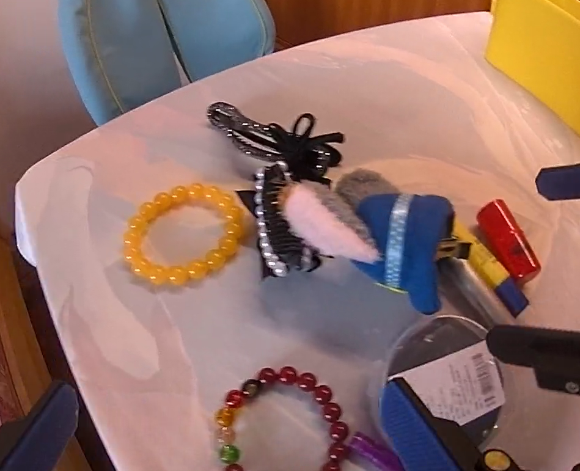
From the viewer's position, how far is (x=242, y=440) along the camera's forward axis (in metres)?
0.160

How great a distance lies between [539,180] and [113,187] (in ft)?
0.907

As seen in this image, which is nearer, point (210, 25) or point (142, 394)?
point (142, 394)

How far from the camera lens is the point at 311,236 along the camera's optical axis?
18.0cm

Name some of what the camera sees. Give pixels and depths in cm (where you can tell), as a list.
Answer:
- dark red bead bracelet (284, 442)
- round clear case (446, 369)
- white table (385, 82): 33.9 cm
- yellow bead bracelet (183, 234)

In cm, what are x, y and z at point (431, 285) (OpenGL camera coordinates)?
(6.6, -2.1, -16.3)

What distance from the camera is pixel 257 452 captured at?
0.157 meters

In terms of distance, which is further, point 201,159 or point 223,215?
point 201,159

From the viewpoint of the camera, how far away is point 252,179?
0.257 m

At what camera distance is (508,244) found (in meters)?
0.209

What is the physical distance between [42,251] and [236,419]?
6.92 inches

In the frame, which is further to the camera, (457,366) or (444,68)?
(444,68)

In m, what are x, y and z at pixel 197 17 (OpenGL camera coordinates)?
(-0.163, 0.443, -0.644)

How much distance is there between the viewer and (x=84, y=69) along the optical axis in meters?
0.523

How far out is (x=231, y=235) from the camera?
0.222 m

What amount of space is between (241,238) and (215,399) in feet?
0.321

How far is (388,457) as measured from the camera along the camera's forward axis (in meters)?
0.150

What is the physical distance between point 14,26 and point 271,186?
919mm
